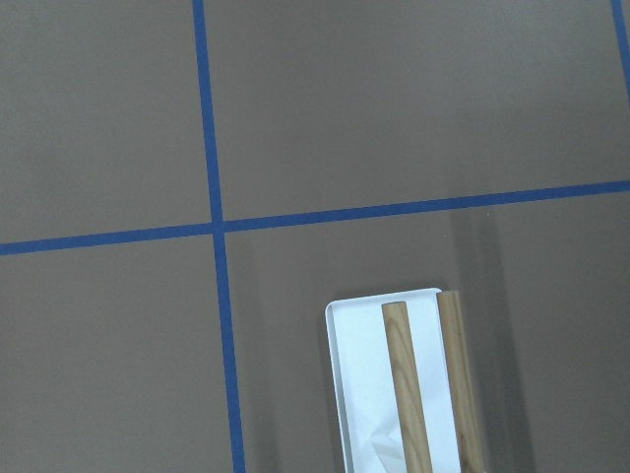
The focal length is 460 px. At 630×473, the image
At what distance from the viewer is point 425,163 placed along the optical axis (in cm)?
41.8

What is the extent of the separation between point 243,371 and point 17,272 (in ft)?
0.696

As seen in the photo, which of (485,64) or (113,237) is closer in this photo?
(113,237)

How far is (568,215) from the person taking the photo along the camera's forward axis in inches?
16.48

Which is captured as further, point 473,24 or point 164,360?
point 473,24

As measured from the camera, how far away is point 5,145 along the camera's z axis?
1.322 feet

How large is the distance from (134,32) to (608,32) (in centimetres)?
44.9

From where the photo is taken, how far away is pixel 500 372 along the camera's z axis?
0.402m

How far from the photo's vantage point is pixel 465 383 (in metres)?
0.296

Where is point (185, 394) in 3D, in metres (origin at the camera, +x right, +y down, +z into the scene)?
(-0.110, 0.132, 0.388)

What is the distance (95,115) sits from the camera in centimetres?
40.9

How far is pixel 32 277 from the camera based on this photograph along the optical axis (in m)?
0.393

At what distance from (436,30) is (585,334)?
12.21 inches

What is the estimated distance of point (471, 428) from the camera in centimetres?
29.2

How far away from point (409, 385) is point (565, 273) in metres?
0.233

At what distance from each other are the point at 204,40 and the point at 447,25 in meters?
0.228

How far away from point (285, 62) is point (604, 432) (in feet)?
1.430

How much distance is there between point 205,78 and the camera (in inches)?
16.40

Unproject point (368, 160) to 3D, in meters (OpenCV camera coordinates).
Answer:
(0.048, -0.072, 0.416)

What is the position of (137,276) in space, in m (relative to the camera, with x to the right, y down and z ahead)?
(-0.154, 0.032, 0.396)

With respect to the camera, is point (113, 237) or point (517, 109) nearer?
point (113, 237)
